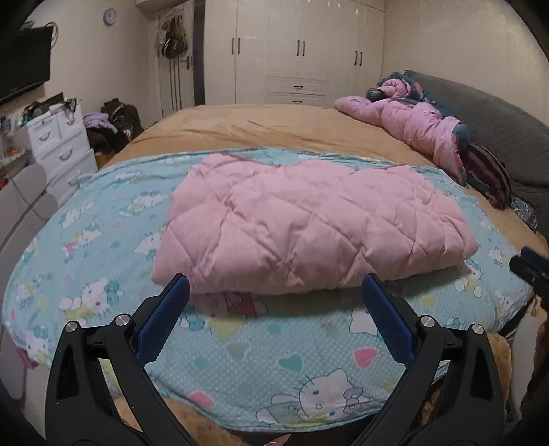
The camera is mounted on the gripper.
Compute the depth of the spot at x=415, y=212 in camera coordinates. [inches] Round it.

Its depth is about 12 inches.

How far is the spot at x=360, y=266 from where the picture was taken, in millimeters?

Somewhere near 250 millimeters.

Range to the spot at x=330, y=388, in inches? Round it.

It's roughly 7 inches from the lens.

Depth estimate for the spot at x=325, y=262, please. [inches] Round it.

Looks like 10 inches.

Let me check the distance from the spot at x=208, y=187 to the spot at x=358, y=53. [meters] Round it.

About 3.03 meters.

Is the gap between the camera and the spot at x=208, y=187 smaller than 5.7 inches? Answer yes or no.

No.

